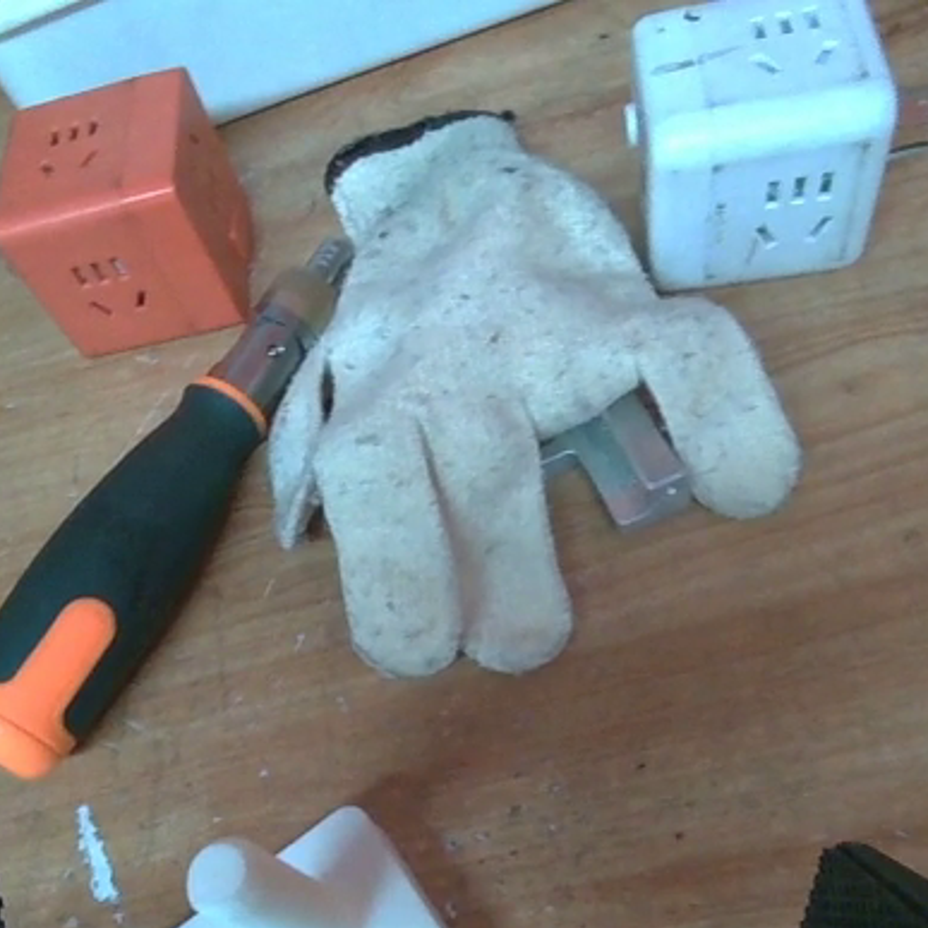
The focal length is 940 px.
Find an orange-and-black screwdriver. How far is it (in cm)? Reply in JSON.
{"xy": [94, 600], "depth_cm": 23.0}
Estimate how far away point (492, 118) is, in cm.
30.9
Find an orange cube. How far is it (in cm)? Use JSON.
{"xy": [121, 217], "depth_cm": 26.6}
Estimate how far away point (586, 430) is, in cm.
24.2
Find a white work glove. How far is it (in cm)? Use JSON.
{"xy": [499, 317], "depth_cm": 22.6}
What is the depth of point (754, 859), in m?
0.199
